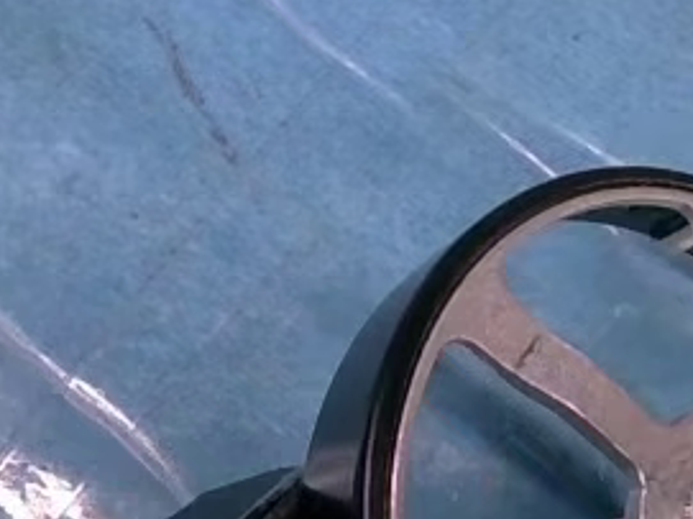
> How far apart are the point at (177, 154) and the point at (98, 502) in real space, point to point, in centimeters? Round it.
about 4 centimeters
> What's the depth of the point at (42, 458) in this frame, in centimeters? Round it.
about 11 centimeters
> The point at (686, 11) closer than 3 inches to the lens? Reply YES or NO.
NO
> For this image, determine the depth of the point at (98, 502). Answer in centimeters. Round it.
about 11 centimeters
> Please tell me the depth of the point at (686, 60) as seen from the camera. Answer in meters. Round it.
about 0.15 meters
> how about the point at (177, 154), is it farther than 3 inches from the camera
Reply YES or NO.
YES
